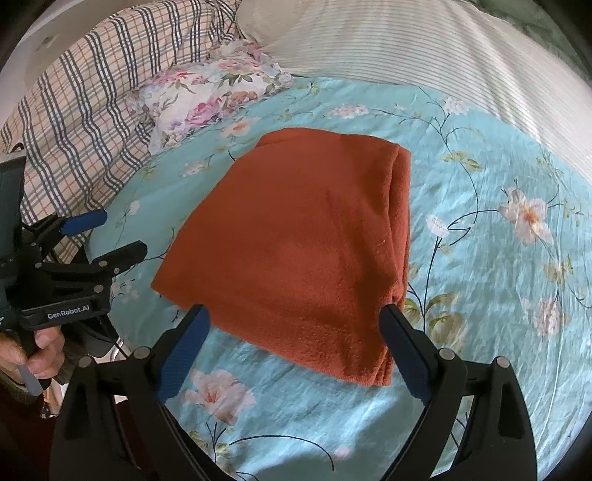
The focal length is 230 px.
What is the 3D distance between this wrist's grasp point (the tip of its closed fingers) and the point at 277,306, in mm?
46

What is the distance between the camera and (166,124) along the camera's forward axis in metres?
0.448

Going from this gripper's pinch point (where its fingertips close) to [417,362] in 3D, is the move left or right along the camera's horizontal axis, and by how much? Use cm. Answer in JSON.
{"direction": "right", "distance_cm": 4.7}

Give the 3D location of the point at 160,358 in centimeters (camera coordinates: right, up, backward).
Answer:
(-5.0, -4.3, -6.7)

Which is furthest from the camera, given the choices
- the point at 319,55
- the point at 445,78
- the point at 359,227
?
the point at 319,55

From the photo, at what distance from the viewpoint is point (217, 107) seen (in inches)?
19.02

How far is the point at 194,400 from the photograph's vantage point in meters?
0.154

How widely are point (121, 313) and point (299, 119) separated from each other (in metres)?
0.441

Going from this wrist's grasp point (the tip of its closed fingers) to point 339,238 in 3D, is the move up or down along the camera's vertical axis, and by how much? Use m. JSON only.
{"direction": "up", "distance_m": 0.041}

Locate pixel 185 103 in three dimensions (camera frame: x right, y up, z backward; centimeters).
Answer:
(-26.7, 34.9, -44.1)

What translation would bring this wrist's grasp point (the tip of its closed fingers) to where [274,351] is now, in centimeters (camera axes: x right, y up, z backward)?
(-1.5, -4.3, -2.7)

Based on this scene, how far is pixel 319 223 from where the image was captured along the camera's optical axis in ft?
0.664

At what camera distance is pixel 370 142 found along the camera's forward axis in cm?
25.6

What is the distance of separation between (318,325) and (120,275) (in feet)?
0.924

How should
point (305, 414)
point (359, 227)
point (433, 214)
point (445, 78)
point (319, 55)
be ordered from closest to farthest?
point (305, 414) < point (359, 227) < point (433, 214) < point (445, 78) < point (319, 55)

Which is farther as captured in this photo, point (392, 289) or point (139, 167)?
point (139, 167)

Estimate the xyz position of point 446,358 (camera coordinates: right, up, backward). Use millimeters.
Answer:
(58, -43, -63)

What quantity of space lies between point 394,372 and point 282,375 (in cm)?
9.0

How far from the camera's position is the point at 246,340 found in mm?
168

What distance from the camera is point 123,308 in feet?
0.738

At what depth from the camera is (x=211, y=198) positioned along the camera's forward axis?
0.792 ft

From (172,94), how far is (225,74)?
0.147 metres

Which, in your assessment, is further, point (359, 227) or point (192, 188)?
point (192, 188)

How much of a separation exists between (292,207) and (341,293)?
0.314 feet

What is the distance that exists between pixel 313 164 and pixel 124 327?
31.0 centimetres

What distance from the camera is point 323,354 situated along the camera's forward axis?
145 mm
